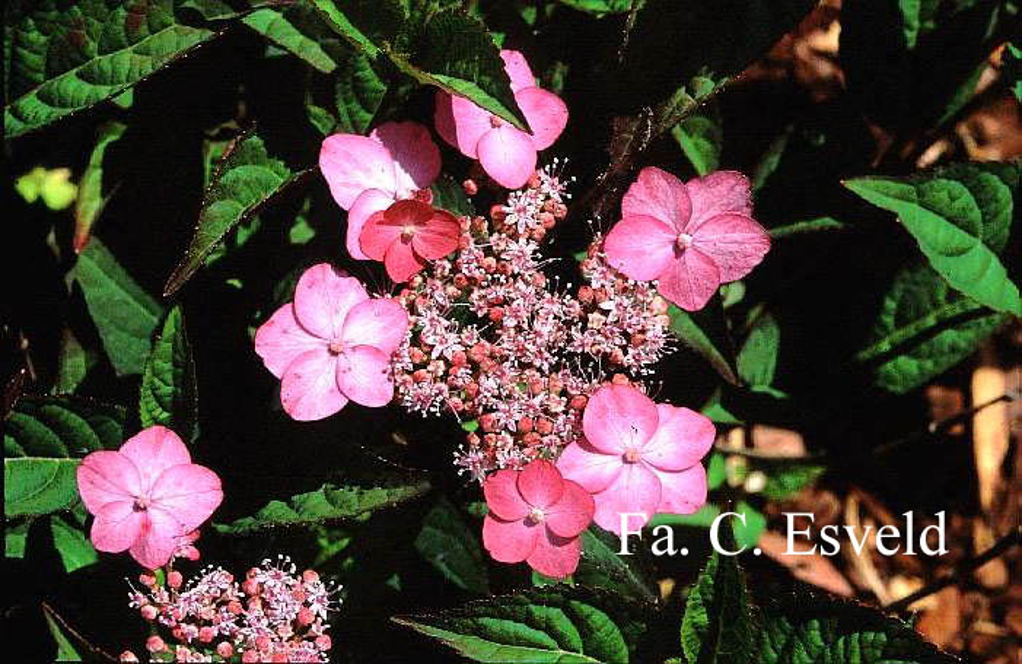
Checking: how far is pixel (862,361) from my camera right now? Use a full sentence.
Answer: The camera's distance to pixel (862,361) comes out to 384 mm.
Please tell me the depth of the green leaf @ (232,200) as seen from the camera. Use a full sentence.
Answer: In camera coordinates, the green leaf @ (232,200) has a depth of 290 mm.
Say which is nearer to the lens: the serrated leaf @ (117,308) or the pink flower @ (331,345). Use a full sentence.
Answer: Between the serrated leaf @ (117,308) and the pink flower @ (331,345), the one closer to the camera is the pink flower.
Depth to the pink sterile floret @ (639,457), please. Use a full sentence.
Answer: Along the camera's viewing axis, the pink sterile floret @ (639,457) is 301 mm out.
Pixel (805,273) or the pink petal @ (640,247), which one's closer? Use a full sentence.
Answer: Out of the pink petal @ (640,247) and pixel (805,273), closest to the camera is the pink petal @ (640,247).
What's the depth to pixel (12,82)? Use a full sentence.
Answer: The z-distance from the camera to pixel (12,82) is 308 mm.
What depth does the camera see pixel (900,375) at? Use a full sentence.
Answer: The camera's distance to pixel (900,375) comes out to 383 mm.
